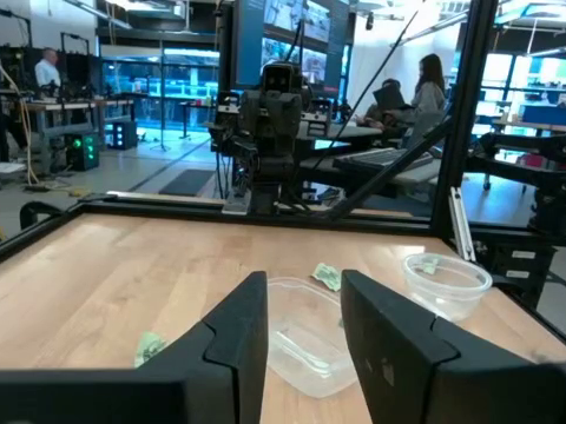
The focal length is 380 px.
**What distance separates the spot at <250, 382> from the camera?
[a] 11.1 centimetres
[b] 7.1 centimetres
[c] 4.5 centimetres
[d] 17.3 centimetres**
b

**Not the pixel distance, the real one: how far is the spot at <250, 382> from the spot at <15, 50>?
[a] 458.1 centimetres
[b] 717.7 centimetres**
a

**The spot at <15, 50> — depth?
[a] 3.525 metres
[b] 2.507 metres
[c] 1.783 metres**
a

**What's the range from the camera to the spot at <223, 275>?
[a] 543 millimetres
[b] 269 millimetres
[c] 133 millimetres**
a

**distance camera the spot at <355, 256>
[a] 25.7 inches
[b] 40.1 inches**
a

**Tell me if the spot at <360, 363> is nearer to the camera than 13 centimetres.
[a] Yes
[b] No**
a

